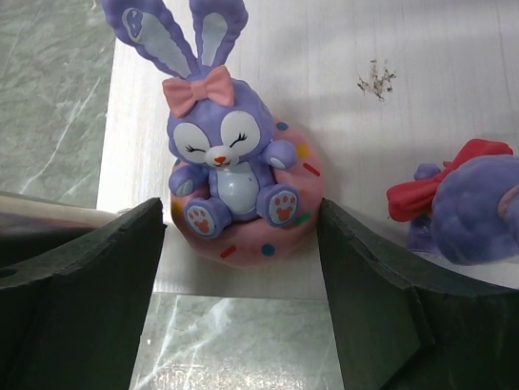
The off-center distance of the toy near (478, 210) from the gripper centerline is 6.3 cm right.
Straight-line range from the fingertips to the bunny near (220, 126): 4.2 cm.
